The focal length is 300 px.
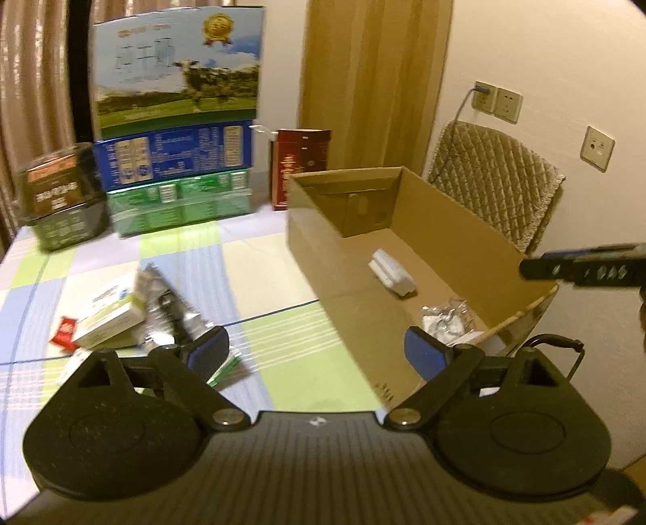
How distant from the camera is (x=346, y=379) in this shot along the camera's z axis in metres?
0.319

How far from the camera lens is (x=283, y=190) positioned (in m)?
0.568

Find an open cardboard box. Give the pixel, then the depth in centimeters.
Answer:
(315,225), 36.5 centimeters

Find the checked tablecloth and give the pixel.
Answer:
(250, 266)

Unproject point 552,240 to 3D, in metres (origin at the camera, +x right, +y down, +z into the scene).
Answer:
(0.648, -0.044, 0.639)

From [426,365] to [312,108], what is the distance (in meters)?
0.739

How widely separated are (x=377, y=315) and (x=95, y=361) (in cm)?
23.3

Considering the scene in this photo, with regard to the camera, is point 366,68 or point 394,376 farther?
point 366,68

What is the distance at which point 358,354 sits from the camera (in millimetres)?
325

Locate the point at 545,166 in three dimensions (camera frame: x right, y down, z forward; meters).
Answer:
(0.571, -0.224, 0.567)

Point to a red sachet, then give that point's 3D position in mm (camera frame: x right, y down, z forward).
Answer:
(65, 330), at (-327, 96, 279)

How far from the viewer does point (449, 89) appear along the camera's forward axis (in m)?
0.820

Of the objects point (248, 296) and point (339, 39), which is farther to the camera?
point (339, 39)

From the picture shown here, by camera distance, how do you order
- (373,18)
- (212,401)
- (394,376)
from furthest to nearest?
(373,18) → (394,376) → (212,401)

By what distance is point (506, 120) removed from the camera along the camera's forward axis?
67.7 centimetres

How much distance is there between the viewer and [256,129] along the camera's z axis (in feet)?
1.553

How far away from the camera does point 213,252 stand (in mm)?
478

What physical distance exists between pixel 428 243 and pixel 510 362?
1.406 feet

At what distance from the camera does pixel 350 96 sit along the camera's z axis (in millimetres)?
733

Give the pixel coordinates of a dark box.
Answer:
(60, 194)

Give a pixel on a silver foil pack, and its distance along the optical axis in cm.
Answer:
(165, 303), 30.0 cm

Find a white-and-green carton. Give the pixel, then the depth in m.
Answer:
(108, 313), 0.278 m

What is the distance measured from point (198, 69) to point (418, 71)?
0.699 m
